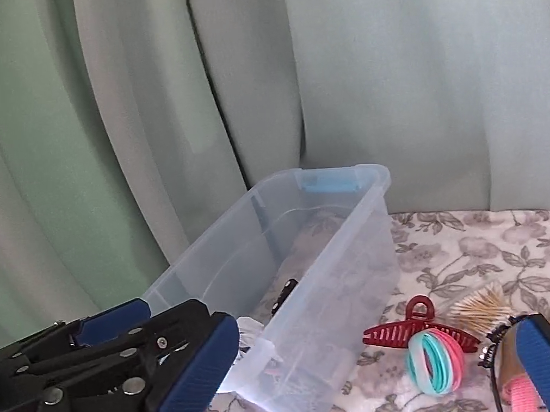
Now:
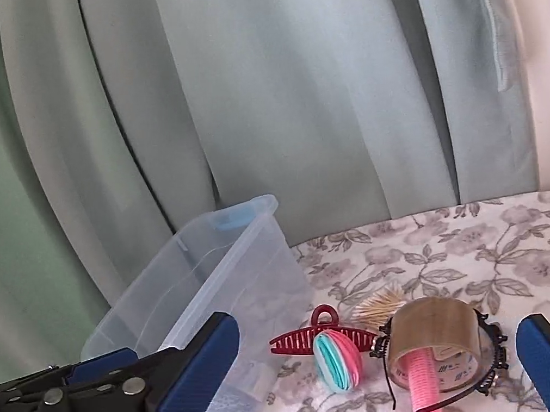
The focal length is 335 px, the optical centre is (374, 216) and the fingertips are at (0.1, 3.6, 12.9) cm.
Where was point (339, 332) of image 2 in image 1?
[445, 333]
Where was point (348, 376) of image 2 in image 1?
[451, 382]
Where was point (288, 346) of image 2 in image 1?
[382, 337]
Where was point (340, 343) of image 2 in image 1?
[449, 346]
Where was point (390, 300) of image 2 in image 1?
[492, 303]
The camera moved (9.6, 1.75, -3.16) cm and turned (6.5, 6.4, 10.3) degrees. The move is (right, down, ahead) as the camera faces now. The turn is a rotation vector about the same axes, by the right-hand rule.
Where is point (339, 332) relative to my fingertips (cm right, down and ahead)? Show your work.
In image 1: (445, 333)
Lens distortion: too large to triangulate
Depth by eye ~ 33.0 cm
Right of the camera ~ -3.6 cm
Down from the camera ~ 12.1 cm
From the fingertips = (right, down, depth) - fingertips = (-3.6, 12.1, 33.0) - (0.1, 3.6, 12.9) = (-3.7, 8.5, 20.1) cm
Between the fingers? no
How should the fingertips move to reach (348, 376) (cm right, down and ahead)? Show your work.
In image 1: (451, 382)
Lens distortion: too large to triangulate
Depth by eye ~ 29.8 cm
Right of the camera ~ -2.5 cm
Down from the camera ~ 15.6 cm
From the fingertips = (right, down, depth) - fingertips = (-2.5, 15.6, 29.8) - (0.1, 3.6, 12.9) = (-2.6, 12.0, 16.9) cm
Between the fingers? no
